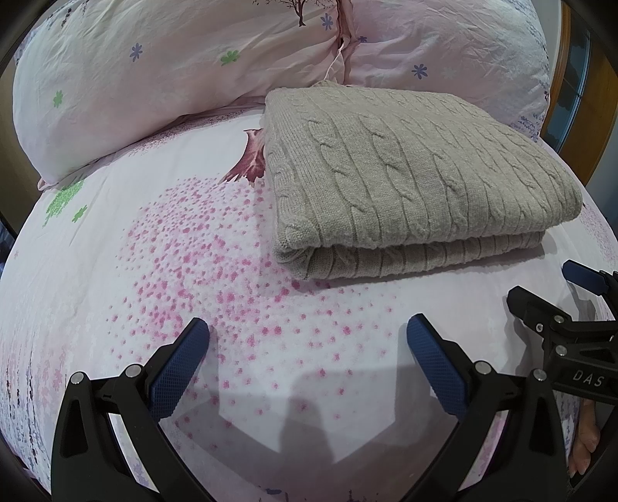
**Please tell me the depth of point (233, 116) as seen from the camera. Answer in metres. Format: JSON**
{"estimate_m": 0.261}

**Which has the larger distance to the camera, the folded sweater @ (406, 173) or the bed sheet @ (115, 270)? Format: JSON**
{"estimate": "bed sheet"}

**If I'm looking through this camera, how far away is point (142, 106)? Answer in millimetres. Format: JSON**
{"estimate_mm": 198}

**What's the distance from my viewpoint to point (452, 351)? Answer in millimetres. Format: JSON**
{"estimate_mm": 72}

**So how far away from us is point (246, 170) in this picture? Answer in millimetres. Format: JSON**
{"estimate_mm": 186}

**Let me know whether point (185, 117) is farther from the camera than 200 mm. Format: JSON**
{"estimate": true}

